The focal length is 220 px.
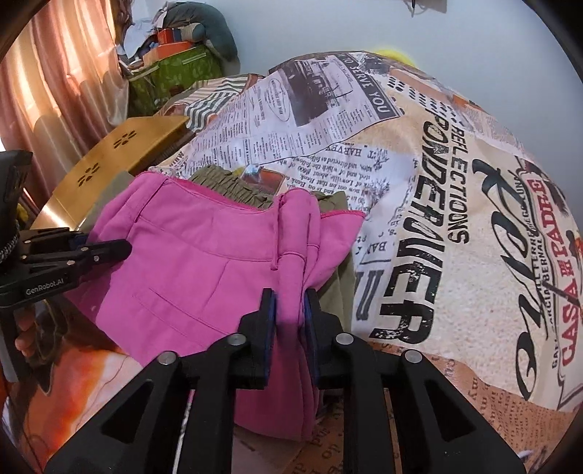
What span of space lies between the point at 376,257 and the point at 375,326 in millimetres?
65

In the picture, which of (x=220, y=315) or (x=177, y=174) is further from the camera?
(x=177, y=174)

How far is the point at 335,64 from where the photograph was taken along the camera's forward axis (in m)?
0.29

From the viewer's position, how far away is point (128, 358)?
0.471 ft

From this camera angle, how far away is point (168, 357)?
63 mm

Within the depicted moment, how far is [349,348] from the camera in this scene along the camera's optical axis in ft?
0.23

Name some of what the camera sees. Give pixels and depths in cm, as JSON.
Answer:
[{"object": "newsprint-patterned bedspread", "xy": [455, 189], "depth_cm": 20.6}]

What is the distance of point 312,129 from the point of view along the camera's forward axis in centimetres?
28.4

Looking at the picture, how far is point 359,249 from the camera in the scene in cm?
20.5

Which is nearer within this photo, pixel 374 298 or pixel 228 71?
pixel 374 298

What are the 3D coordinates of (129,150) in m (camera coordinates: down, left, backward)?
(-0.216, 0.366, -0.404)

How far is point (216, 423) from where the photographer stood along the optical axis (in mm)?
41

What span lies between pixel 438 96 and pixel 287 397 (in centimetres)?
43.4

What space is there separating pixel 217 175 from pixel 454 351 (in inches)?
10.17

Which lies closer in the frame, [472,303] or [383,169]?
[472,303]

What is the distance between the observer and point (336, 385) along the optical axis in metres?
0.07

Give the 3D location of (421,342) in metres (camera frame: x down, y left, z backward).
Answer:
(0.060, -0.082, -0.107)

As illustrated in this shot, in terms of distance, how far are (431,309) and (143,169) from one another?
0.52 metres
